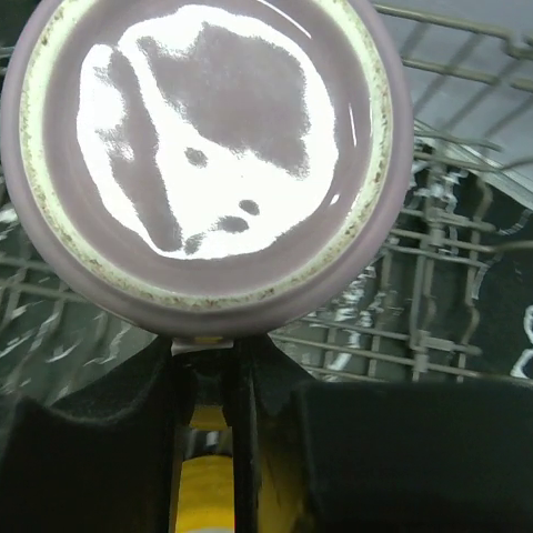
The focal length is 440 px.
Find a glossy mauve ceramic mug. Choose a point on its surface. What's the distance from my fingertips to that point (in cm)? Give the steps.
Where the fingertips would meet: at (213, 319), depth ≈ 14.9 cm
Glossy mauve ceramic mug: at (208, 154), depth ≈ 8.1 cm
Forward = object depth - fingertip depth = 8.1 - 14.9 = -6.8 cm
Right of the fingertips ≈ 0.3 cm
Down from the fingertips ≈ -3.8 cm
Straight-line distance = √(forward² + right² + down²) = √((-6.8)² + 0.3² + (-3.8)²) = 7.8 cm
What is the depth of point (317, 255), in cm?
8.3
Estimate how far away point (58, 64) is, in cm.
8.2
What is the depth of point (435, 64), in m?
0.269
